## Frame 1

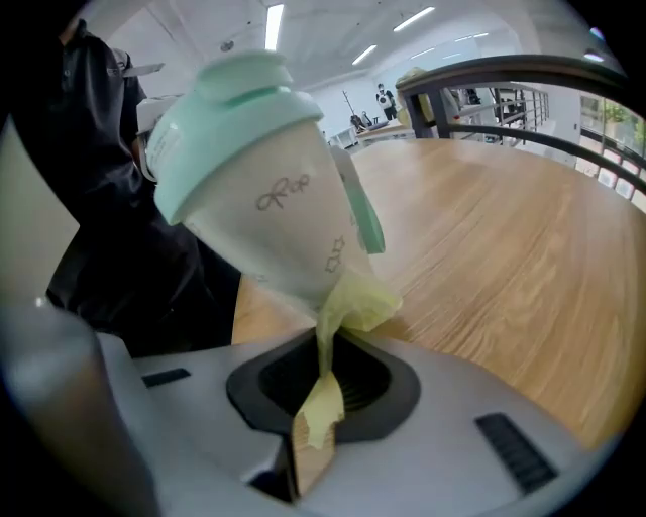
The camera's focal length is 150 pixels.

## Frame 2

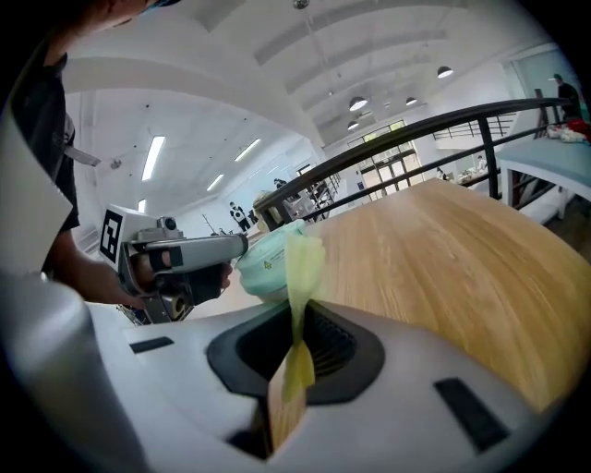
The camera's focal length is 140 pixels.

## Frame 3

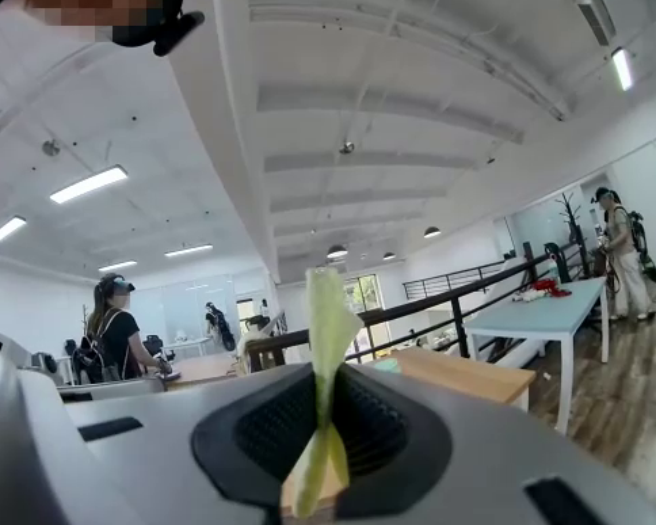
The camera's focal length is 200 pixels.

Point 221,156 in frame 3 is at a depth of 114.0 centimeters.
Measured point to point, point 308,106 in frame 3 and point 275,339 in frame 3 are 269.6 centimeters apart.
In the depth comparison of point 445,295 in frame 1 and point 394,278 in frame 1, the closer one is point 445,295 in frame 1.
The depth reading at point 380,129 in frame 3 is 319.6 centimeters.
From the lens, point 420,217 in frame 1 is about 21.1 centimeters away.
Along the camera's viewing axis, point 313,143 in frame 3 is 328.2 centimeters out.
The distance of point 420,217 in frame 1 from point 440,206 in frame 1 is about 4.2 centimeters.
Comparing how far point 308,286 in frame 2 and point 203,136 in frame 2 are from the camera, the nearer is point 308,286 in frame 2.
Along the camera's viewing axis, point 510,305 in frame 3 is 136.5 centimeters out.
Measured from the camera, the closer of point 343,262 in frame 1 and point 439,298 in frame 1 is point 343,262 in frame 1.
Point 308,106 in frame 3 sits 224.7 centimeters from the camera.
